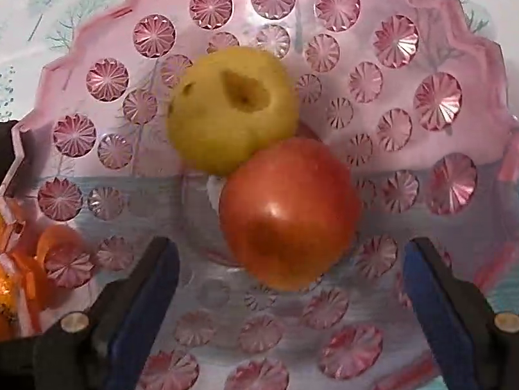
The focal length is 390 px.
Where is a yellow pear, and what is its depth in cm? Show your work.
Pixel: (233, 107)
Opposite edges: (170, 143), (287, 70)
Size in the image = √((287 - 170)² + (143 - 70)²) = 138 px
Actual size ≈ 7.0 cm
Depth = focal length · actual size / size in the image = 390 · 7.0 / 138 = 19.8 cm
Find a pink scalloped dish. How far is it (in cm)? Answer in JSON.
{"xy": [475, 56], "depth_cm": 16.5}
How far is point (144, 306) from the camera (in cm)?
8.4
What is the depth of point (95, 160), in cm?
22.7
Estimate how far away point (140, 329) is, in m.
0.080
